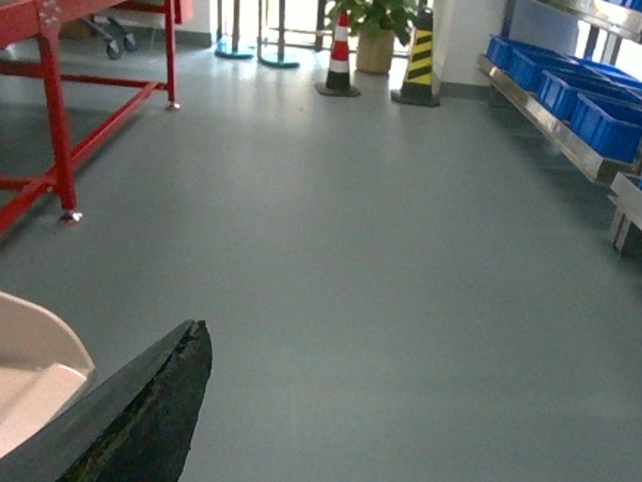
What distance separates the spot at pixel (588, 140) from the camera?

241.7 cm

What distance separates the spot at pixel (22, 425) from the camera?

27.6 cm

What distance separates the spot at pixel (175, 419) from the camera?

9.1 cm

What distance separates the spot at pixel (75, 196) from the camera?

229.9 cm

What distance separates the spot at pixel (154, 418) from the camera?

8.4 cm

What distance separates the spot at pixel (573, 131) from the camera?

254.5 cm

